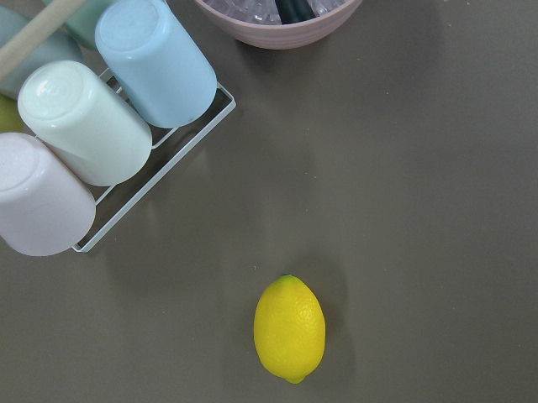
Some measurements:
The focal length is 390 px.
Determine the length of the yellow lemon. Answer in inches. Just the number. 3.7
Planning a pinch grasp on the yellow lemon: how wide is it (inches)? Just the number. 2.5
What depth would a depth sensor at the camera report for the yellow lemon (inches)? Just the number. 13.0
